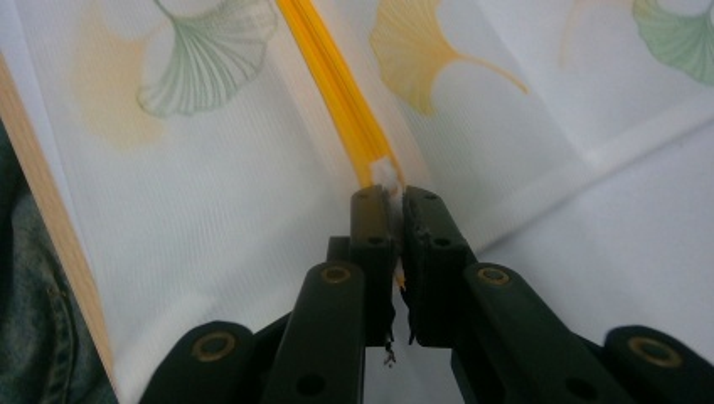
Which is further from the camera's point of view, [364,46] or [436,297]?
[364,46]

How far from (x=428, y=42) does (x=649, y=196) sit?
103 millimetres

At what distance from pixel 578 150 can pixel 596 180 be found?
13mm

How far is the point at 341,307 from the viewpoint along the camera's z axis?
6.3 centimetres

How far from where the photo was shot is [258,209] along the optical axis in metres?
0.126

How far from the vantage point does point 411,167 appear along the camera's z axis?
0.126 m

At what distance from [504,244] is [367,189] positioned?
2.51 inches

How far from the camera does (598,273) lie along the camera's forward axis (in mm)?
133

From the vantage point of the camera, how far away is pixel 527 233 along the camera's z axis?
0.135m

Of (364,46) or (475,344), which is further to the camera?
(364,46)

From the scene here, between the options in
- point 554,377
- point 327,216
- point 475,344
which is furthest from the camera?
point 327,216

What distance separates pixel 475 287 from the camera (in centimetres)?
6.8

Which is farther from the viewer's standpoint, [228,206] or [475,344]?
[228,206]

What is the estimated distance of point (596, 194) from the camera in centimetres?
13.8

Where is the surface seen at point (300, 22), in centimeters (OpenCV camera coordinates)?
(-2.1, -6.7, 13.7)

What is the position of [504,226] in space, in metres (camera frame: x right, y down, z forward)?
(0.054, 0.009, 0.135)

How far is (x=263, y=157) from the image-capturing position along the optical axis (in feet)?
0.421

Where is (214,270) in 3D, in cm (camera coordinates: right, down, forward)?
(-5.0, 2.4, 12.8)

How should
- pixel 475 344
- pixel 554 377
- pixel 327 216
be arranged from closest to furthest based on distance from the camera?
1. pixel 554 377
2. pixel 475 344
3. pixel 327 216

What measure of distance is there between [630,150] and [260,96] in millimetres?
144

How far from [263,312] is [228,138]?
0.068 m

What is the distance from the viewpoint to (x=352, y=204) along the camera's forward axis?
0.303 feet

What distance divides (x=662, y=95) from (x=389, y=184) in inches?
4.96
